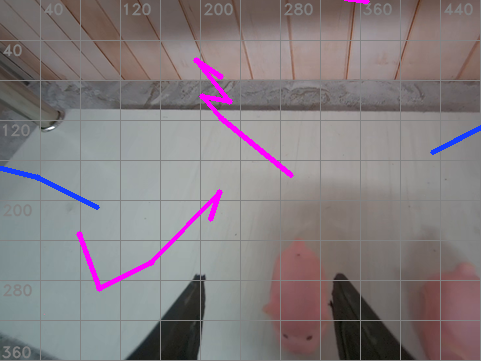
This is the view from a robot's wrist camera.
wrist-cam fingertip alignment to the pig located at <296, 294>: Right: 12 millimeters; down: 18 millimeters.
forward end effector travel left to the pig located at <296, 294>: 9 millimeters.
